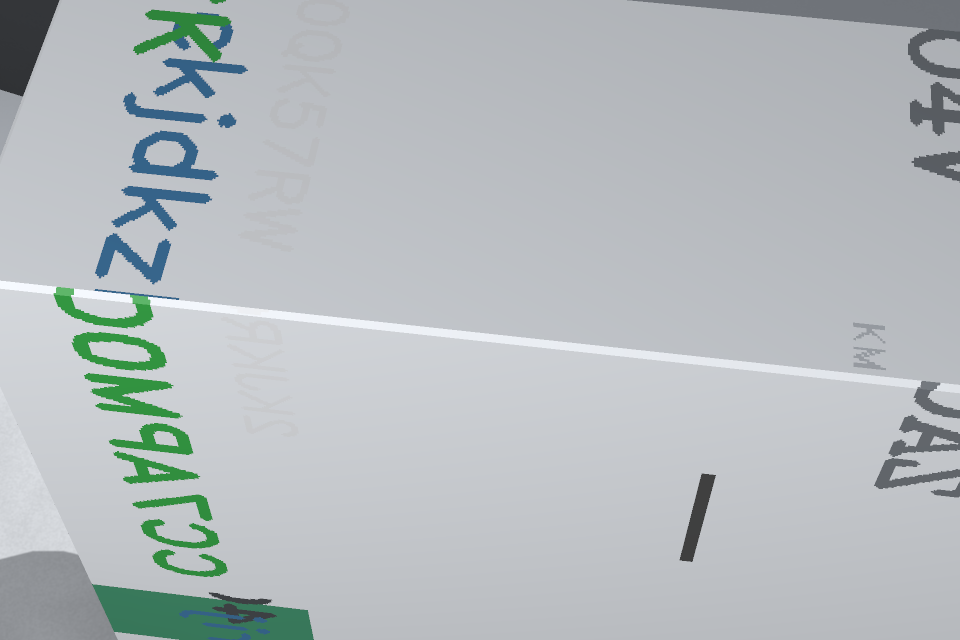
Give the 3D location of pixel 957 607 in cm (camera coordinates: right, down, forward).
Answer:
(7.9, 4.8, 26.4)

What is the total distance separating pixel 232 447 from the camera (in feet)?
0.819

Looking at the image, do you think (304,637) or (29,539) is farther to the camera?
(29,539)

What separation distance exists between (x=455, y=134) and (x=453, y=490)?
57mm

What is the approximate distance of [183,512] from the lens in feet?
0.890

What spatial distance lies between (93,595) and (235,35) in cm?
16.6

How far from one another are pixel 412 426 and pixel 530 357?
0.028 m

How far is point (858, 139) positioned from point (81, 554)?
156mm

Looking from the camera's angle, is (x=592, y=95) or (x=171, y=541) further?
(x=171, y=541)

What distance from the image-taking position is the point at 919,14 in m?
0.468

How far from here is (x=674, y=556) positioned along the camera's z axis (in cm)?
26.2

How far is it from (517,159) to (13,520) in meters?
0.195

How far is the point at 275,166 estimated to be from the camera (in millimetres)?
231

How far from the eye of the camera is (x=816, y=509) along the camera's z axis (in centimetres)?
24.3

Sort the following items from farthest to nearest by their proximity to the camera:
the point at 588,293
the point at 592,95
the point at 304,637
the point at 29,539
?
1. the point at 29,539
2. the point at 304,637
3. the point at 592,95
4. the point at 588,293

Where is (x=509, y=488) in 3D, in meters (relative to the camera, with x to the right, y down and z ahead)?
(0.005, 0.026, 0.249)

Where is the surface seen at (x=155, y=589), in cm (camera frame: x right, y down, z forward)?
(-6.1, 5.1, 30.0)

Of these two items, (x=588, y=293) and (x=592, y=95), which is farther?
(x=592, y=95)

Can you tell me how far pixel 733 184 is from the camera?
0.230 m

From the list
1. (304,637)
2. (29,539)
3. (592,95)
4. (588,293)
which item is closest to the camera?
(588,293)

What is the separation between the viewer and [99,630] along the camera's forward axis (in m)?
0.358

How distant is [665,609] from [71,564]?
6.06 inches

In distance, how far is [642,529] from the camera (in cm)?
25.5
